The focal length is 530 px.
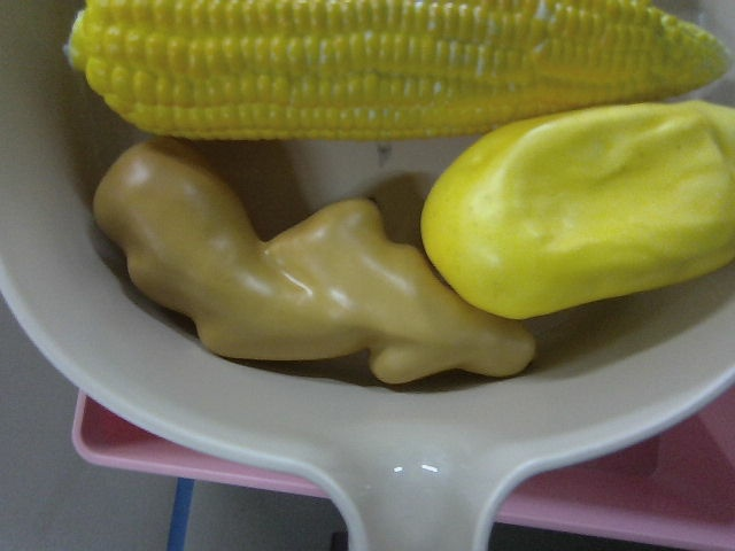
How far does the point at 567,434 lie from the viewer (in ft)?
0.441

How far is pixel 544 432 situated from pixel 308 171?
106mm

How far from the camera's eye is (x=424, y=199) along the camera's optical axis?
6.94 inches

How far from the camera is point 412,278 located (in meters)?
0.154

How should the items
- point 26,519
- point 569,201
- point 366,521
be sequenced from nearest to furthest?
1. point 366,521
2. point 569,201
3. point 26,519

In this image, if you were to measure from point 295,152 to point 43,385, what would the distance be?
0.270 metres

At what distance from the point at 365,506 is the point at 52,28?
0.523ft

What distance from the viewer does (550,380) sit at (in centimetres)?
15.7

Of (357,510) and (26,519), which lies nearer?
(357,510)

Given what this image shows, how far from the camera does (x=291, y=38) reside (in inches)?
5.41

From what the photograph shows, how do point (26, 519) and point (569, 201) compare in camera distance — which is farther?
point (26, 519)

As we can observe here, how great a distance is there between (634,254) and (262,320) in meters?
0.102

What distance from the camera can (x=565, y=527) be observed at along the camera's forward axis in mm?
228

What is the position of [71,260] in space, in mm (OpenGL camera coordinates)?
(-81, 5, -146)

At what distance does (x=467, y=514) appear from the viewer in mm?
124

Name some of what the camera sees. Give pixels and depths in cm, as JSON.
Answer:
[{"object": "dustpan handle", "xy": [412, 495], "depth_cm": 12.9}]

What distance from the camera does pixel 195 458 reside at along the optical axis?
0.245 meters

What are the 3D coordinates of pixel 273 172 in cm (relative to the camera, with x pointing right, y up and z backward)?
(-3.1, 3.5, -17.5)
